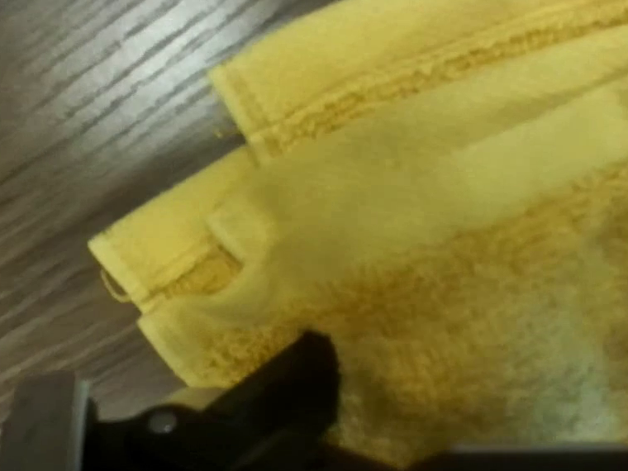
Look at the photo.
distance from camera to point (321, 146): 12.9 centimeters
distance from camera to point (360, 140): 12.7 centimeters
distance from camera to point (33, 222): 14.8 centimeters
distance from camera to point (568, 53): 11.9 centimeters
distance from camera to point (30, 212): 14.8 centimeters
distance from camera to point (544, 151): 12.1 centimeters
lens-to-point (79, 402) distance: 10.4 centimeters
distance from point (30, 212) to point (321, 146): 7.1 centimeters
